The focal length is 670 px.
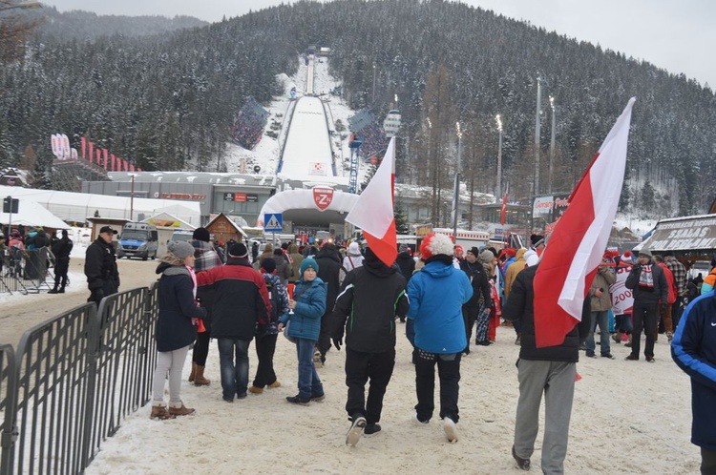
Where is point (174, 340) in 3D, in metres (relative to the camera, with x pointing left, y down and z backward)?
(1.84, 1.03, -6.72)

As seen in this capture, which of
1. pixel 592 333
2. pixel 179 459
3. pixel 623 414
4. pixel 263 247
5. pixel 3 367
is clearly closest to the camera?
pixel 3 367

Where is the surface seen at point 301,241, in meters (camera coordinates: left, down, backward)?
(3.74, 0.28, -44.12)

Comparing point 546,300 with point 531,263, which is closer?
point 546,300

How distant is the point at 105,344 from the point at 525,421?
3451mm

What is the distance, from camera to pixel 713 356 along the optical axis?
3.96m

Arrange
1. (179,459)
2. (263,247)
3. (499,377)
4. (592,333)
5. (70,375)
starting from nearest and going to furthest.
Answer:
(70,375) < (179,459) < (499,377) < (592,333) < (263,247)

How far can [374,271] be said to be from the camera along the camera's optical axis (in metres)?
6.21

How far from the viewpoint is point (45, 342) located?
3.91 metres

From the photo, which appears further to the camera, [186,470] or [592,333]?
[592,333]

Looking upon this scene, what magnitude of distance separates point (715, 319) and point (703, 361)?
266 mm

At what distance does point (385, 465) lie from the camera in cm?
551

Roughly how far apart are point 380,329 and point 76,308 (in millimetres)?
2616

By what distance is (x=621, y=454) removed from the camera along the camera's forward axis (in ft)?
20.1

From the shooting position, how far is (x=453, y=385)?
6.41 m

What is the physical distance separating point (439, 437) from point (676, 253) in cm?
1649

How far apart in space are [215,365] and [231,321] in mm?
2919

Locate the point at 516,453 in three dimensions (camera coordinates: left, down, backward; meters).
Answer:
(-1.30, 1.77, -5.48)

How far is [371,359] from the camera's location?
20.5 feet

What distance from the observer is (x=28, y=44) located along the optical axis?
16.7m

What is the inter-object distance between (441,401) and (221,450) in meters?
2.09

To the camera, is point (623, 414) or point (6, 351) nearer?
point (6, 351)

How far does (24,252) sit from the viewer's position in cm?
2044
